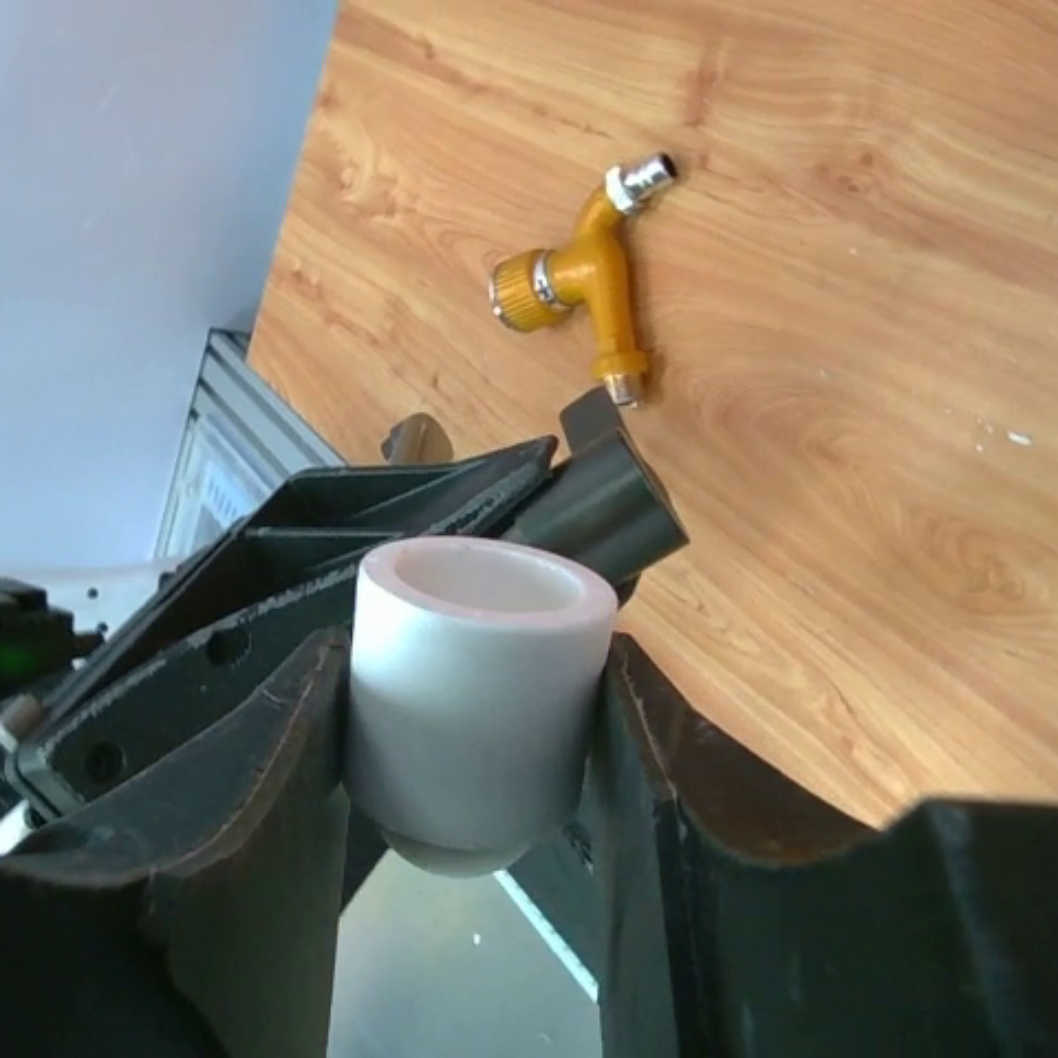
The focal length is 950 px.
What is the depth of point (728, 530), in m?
0.424
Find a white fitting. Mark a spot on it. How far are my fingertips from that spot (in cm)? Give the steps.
Where the fingertips would meet: pixel (433, 638), depth ~ 14.9 cm
White fitting: pixel (430, 717), depth ~ 11.3 cm
Ahead = object depth - fingertip depth = 11.3 - 14.9 = -3.6 cm
Right of the fingertips ~ 0.1 cm
Down from the fingertips ~ 0.5 cm
Distance = sqrt(ahead**2 + right**2 + down**2) = sqrt((-3.6)**2 + 0.1**2 + 0.5**2) = 3.6 cm
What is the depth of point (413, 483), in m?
0.231
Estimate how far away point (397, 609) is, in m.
0.112
